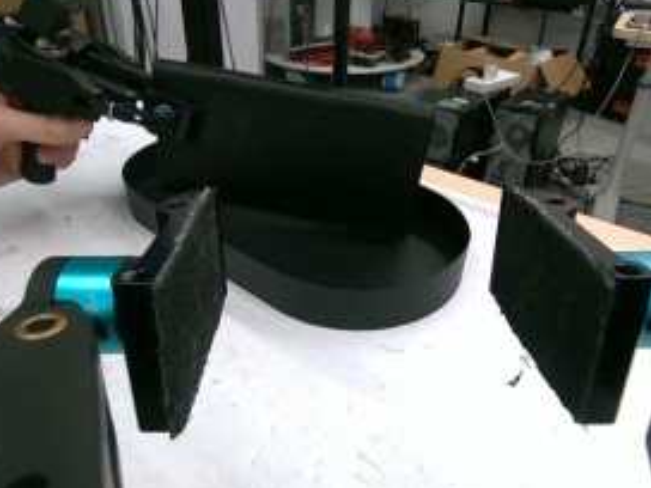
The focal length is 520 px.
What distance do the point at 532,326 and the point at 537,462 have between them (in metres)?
0.167

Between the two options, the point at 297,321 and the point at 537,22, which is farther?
the point at 537,22

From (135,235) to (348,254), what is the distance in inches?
6.35

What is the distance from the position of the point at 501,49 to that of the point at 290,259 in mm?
2738

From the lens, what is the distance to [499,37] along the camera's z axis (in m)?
3.293

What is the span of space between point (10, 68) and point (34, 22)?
3.7 centimetres

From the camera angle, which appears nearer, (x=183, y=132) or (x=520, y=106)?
(x=183, y=132)

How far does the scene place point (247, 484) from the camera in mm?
220

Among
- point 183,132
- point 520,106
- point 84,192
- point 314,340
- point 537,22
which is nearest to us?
point 314,340

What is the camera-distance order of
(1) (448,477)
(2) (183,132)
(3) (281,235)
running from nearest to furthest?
(1) (448,477)
(2) (183,132)
(3) (281,235)

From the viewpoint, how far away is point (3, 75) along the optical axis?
1.045 feet

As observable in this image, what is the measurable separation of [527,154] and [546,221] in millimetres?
1717

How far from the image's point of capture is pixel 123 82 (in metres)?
0.361

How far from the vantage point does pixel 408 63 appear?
3.087 m

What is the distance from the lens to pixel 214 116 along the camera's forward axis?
14.45 inches

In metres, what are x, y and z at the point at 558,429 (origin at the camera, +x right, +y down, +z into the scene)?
(0.112, 0.089, 0.249)

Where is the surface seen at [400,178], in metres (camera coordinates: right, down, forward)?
(0.053, -0.046, 0.369)

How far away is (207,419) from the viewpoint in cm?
24.9

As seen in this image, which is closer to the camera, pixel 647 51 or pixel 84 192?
pixel 84 192

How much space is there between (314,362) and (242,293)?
7.5 centimetres

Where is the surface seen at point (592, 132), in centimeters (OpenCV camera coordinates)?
(119.7, -49.9, 235.2)

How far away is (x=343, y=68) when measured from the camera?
390 millimetres

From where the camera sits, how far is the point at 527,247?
0.099 meters
